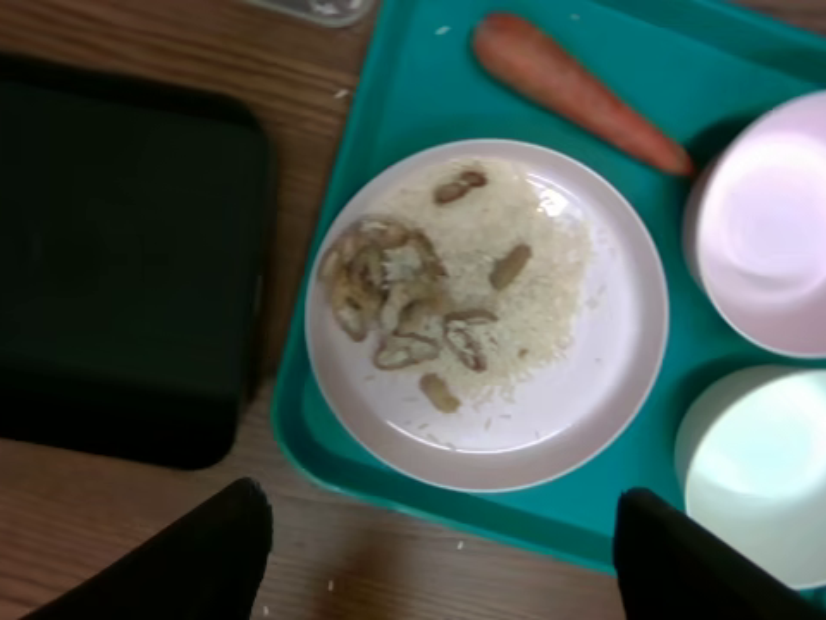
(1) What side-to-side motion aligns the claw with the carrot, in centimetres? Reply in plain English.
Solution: The left-right offset of the carrot with respect to the end effector is 3.7 cm right.
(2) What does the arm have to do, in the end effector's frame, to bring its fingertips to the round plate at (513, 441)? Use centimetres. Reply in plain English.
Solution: The hand-frame displacement from the fingertips to the round plate at (513, 441) is 4.0 cm right, 13.4 cm down and 18.3 cm forward.
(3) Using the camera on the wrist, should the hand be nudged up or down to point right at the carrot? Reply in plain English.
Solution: In the camera picture, the vertical way to aim at the carrot is up.
